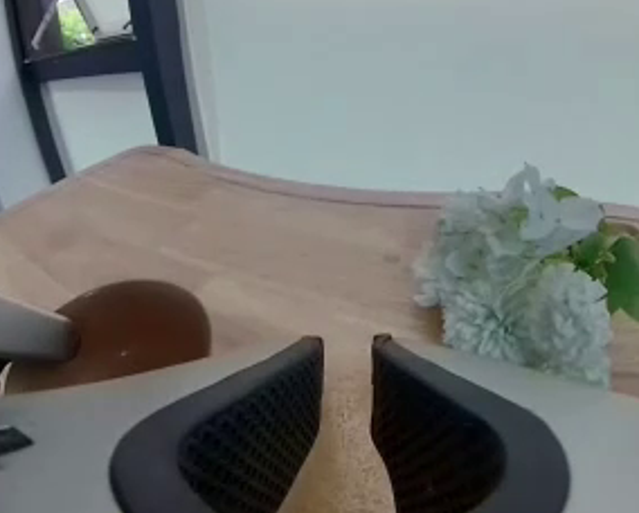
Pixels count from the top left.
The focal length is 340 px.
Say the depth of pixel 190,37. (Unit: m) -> Maybe 0.726 m.
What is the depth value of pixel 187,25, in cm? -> Around 70.6 cm.
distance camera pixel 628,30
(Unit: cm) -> It's 36.1 cm away.
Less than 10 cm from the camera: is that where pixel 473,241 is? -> no
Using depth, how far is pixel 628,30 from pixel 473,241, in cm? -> About 60.3 cm apart.
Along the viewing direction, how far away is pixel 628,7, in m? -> Approximately 0.337 m.
